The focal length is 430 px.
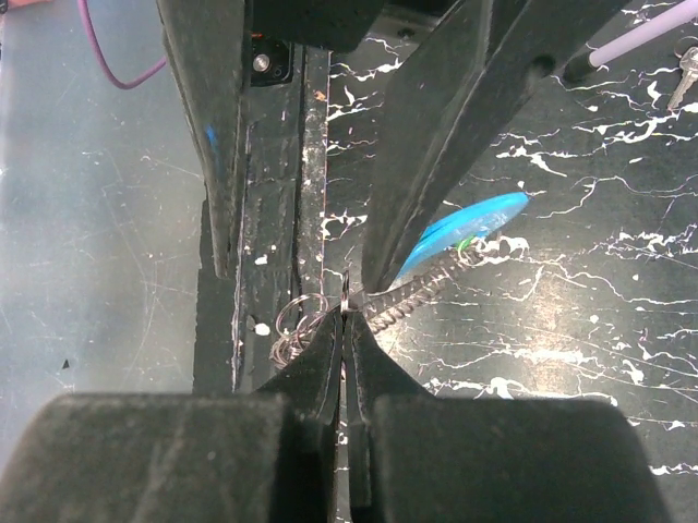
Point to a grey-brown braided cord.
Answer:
(420, 295)

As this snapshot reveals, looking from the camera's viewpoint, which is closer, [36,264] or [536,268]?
[536,268]

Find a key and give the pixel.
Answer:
(686,80)

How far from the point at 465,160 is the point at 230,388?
1.424 ft

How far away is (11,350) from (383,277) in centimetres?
67.6

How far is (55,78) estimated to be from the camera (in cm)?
60.2

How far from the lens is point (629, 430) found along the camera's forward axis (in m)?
0.03

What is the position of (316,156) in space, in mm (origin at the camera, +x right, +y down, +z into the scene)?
(-36, -120, 469)

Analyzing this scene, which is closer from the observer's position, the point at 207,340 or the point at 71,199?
the point at 207,340

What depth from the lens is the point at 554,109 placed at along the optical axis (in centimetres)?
39.3

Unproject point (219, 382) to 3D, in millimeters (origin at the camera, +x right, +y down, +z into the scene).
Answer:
(-147, 132, 482)

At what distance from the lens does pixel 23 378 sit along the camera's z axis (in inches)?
22.82

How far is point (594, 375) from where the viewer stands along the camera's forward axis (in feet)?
1.21

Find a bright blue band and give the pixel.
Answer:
(468, 228)

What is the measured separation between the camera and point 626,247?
1.206 ft

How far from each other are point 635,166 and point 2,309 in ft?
2.60

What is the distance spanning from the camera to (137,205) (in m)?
0.54

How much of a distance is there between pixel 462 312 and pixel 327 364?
332 millimetres

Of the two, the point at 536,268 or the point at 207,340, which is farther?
the point at 207,340

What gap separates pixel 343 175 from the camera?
1.489ft
